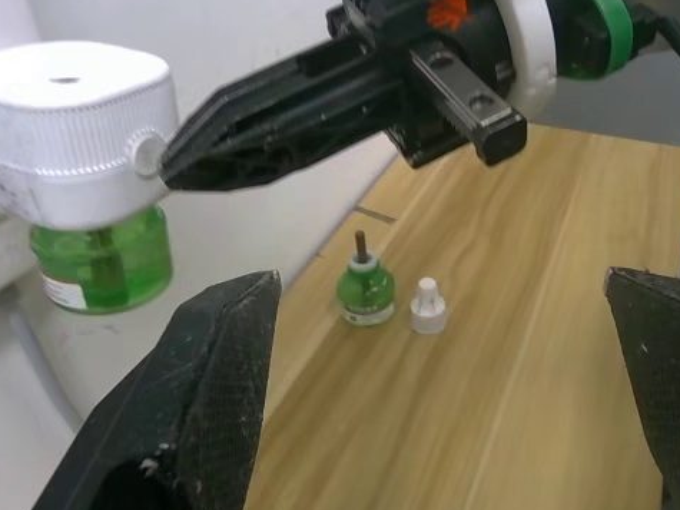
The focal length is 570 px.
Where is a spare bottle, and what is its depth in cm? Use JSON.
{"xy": [365, 290], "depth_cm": 43.1}
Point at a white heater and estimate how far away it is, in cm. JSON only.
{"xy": [62, 129], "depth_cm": 15.2}
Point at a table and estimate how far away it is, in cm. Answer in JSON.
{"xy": [543, 373], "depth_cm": 38.7}
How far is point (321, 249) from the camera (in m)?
0.510
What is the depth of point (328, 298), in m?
0.462
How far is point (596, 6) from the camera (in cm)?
16.6
